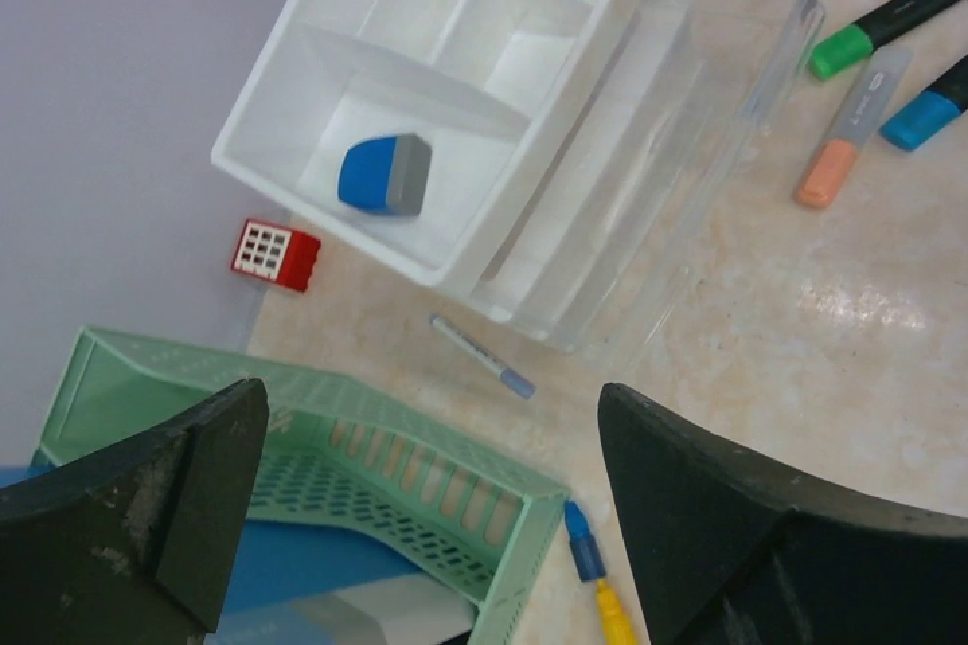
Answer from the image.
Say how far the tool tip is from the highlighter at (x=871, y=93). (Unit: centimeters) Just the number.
43.5

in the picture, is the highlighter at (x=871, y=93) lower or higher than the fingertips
higher

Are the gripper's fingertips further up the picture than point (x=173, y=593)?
yes

